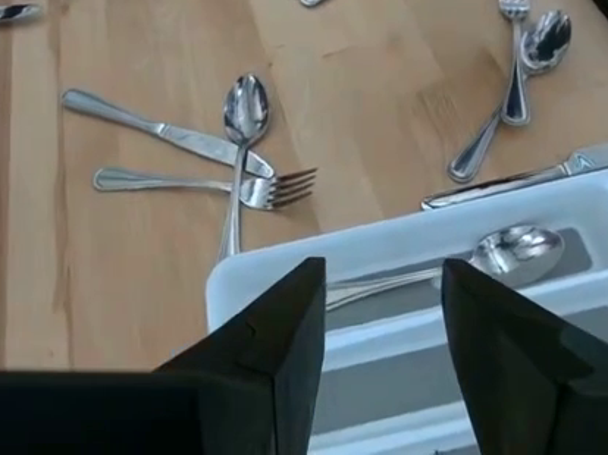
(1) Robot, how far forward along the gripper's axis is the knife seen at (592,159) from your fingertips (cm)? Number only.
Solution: 24.9
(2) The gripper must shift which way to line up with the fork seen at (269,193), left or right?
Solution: left
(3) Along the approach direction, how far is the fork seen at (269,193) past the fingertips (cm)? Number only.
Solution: 24.5
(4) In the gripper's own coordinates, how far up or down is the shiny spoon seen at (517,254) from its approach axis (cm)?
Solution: 8.8 down
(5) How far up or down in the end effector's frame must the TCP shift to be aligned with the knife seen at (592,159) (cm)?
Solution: 4.5 down
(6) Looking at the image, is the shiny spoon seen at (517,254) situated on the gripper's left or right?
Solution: right
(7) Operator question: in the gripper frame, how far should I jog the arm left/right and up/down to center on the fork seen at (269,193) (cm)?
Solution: 6.6 left, 7.2 down
